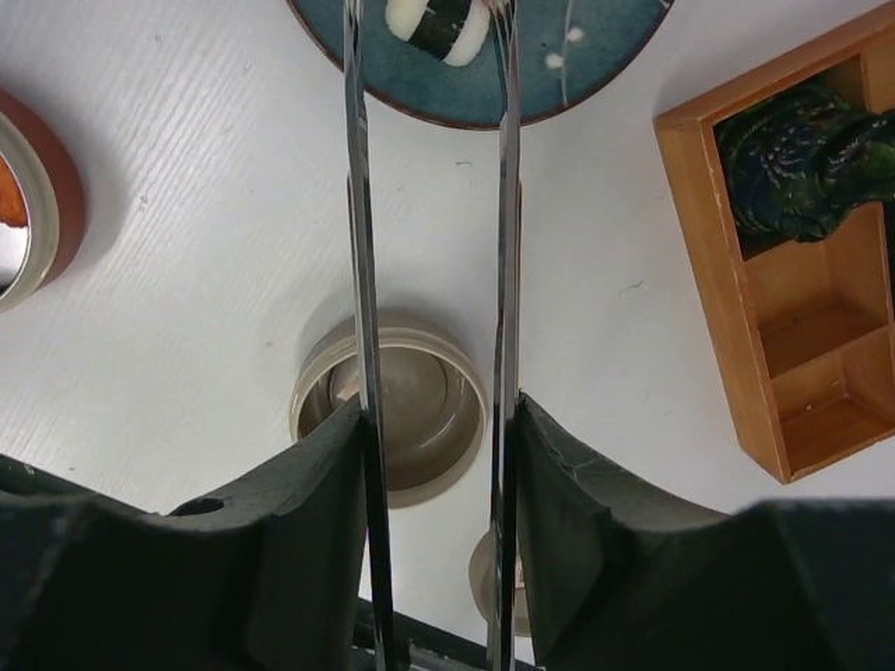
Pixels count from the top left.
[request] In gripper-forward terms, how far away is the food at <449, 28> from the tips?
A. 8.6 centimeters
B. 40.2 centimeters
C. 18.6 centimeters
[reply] C. 18.6 centimeters
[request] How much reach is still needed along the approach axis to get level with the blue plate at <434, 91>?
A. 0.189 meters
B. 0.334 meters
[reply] A. 0.189 meters
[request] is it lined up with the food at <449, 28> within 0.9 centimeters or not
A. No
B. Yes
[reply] A. No
